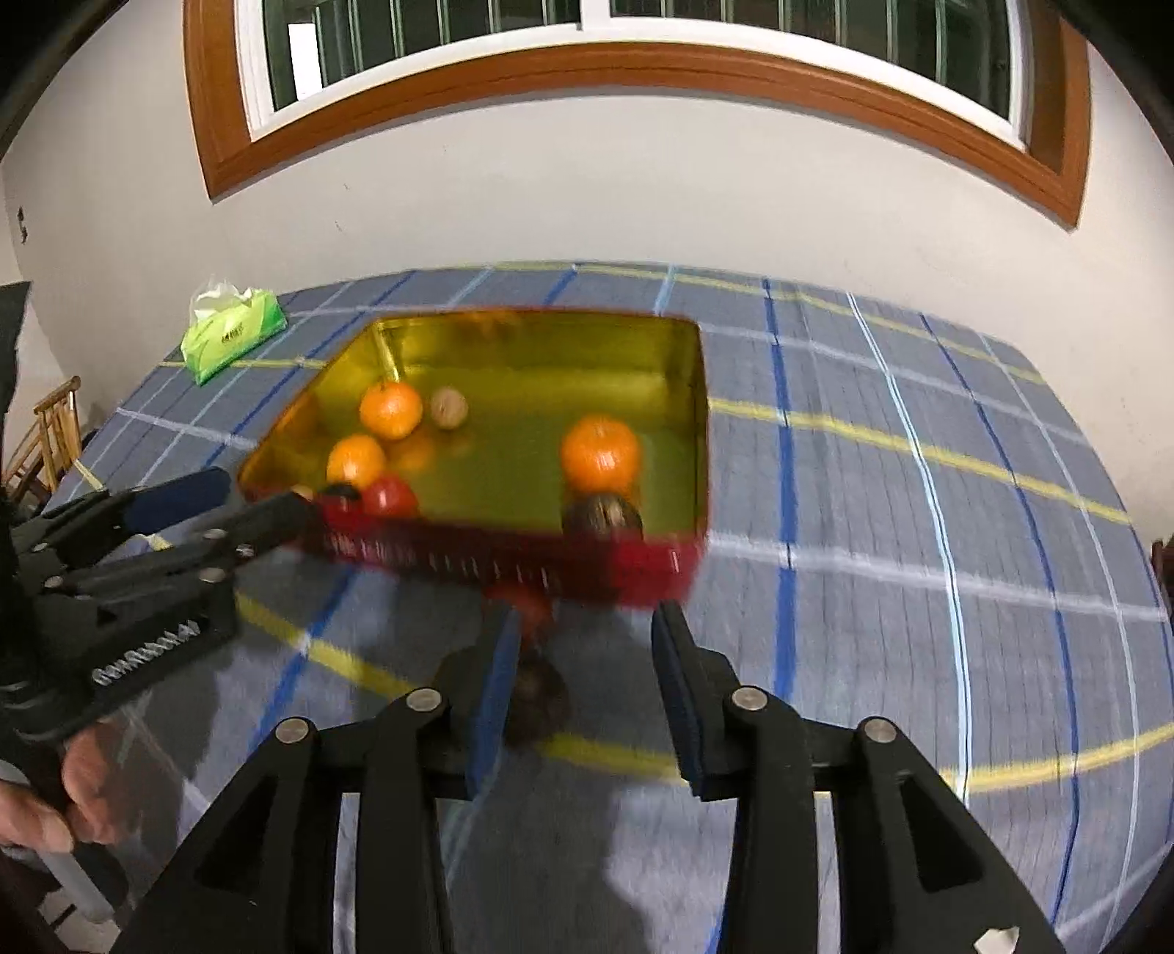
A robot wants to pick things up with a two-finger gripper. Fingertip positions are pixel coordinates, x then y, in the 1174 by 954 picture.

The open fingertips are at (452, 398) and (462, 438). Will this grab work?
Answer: Yes

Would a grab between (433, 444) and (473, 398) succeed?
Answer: Yes

